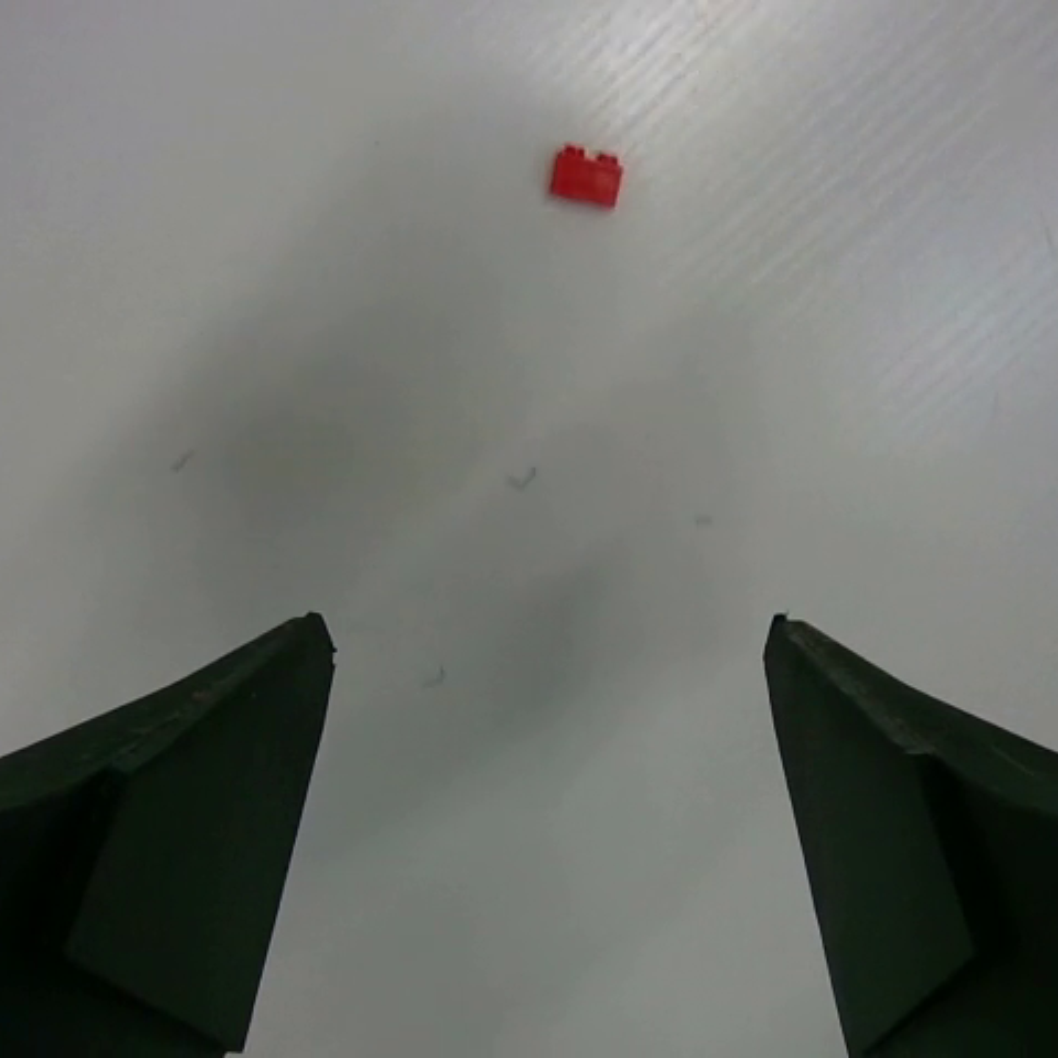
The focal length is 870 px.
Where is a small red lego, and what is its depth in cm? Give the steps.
Position in the image: (583, 177)
Edge pixels: (555, 168), (621, 184)
Size in pixels = √((621 - 555)² + (184 - 168)²) = 68 px
Real size ≈ 1.6 cm
Distance from the camera = focal length · real size / size in pixels = 870 · 1.6 / 68 = 20.5 cm
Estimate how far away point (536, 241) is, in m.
0.207
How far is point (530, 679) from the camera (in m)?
0.254
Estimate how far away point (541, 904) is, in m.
0.288
